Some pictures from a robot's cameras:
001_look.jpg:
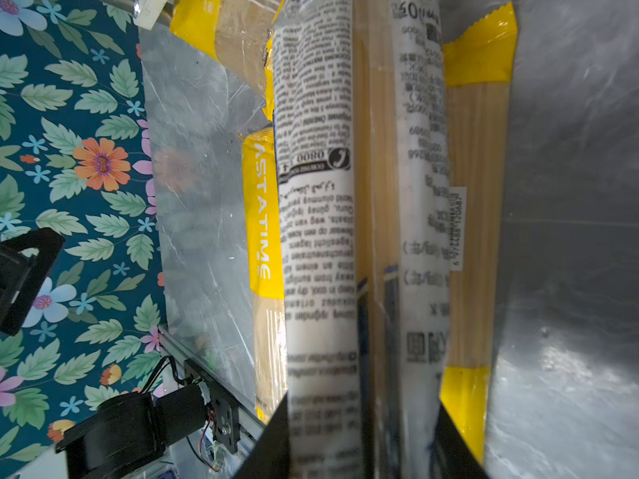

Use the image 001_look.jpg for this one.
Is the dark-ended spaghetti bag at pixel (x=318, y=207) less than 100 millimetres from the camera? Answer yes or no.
yes
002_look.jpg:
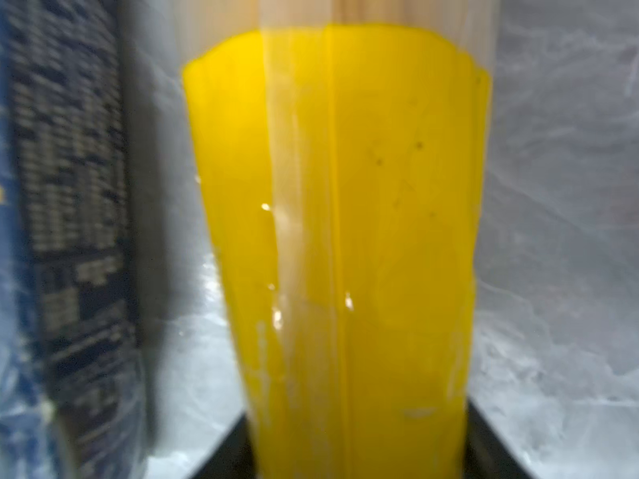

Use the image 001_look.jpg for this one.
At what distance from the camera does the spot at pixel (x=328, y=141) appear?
Somewhere near 76 millimetres.
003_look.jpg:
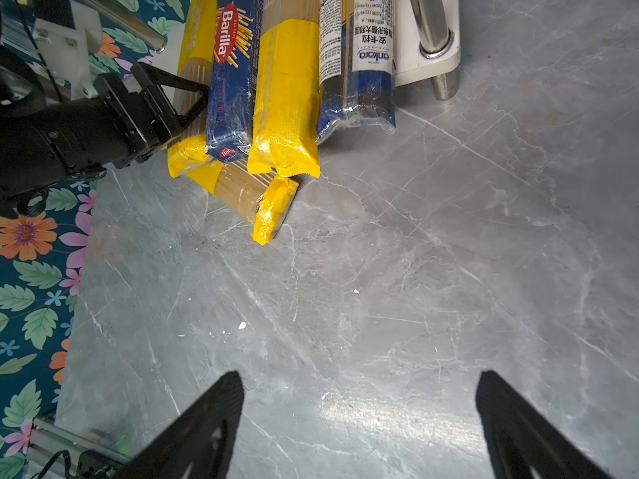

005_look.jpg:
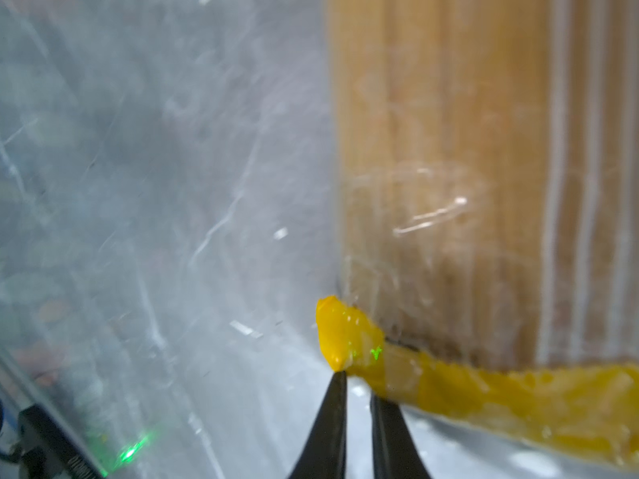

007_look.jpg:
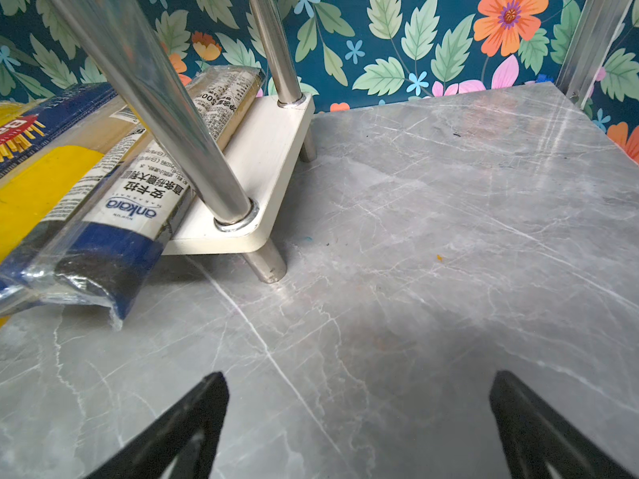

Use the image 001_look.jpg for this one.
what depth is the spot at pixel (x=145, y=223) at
Its depth is about 697 millimetres.
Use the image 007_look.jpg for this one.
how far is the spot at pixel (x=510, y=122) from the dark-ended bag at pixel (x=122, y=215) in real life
It comes to 377 millimetres.
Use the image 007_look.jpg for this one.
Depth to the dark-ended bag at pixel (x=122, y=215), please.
Somewhere near 177 millimetres.
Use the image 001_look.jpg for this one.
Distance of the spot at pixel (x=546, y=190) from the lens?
Somewhere near 108 millimetres.
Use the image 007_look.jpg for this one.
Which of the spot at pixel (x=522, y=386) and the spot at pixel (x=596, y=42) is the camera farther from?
The farther one is the spot at pixel (x=596, y=42).
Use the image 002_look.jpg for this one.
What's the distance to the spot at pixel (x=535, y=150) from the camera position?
The camera is 69 millimetres from the spot at pixel (x=535, y=150).
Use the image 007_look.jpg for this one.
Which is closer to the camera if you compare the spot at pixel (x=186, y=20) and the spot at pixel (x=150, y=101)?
Closer: the spot at pixel (x=150, y=101)
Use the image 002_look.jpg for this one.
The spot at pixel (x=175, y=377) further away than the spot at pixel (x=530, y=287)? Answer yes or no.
yes
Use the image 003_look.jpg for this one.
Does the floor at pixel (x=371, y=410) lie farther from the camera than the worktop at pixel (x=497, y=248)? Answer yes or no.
yes
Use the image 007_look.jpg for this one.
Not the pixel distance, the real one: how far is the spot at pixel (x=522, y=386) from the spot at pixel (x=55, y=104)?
Close to 439 millimetres.
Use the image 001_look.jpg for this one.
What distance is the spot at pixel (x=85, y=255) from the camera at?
I'd estimate 637 millimetres.
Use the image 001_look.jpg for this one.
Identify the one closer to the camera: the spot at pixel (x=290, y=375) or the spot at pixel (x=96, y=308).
The spot at pixel (x=290, y=375) is the nearer one.
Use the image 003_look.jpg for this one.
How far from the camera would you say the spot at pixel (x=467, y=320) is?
It's about 237 millimetres away.
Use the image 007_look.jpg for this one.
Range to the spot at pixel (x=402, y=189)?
The depth is 262 millimetres.
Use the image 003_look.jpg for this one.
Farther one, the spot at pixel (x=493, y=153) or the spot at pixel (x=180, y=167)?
It's the spot at pixel (x=180, y=167).
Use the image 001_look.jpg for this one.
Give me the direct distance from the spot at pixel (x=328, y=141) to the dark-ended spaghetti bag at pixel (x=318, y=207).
It's about 19 millimetres.
